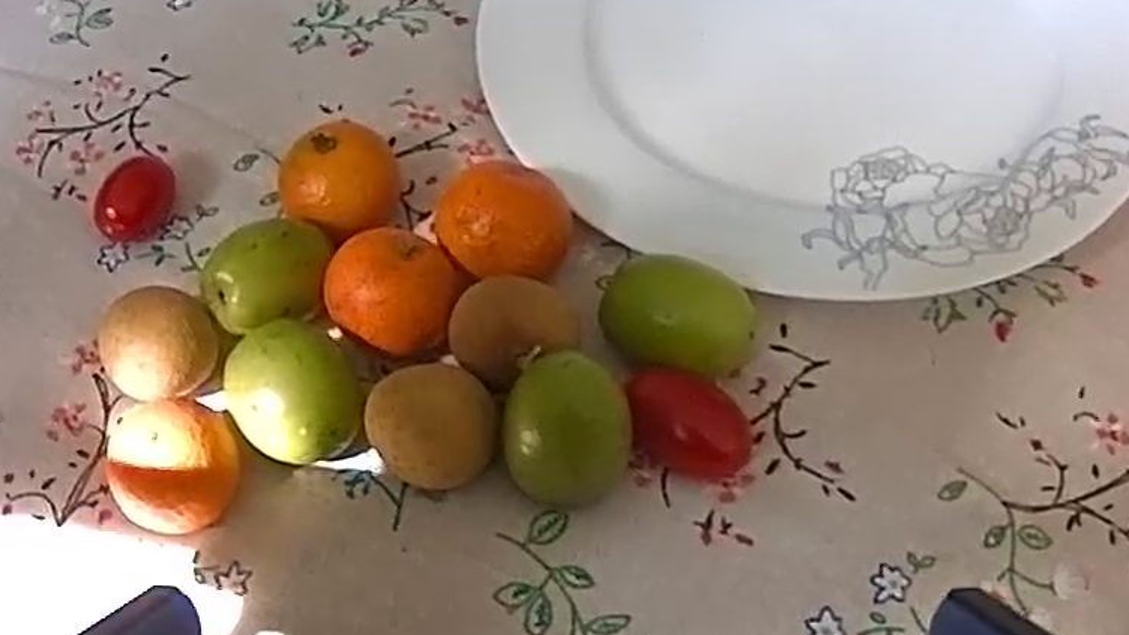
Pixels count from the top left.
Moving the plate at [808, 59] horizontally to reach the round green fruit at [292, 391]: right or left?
Left
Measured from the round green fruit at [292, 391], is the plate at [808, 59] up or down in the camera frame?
Up
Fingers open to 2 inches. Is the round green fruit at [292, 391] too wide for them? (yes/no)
No
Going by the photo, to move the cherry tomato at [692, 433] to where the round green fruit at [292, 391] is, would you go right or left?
Left
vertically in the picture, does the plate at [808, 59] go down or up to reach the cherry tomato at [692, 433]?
Down
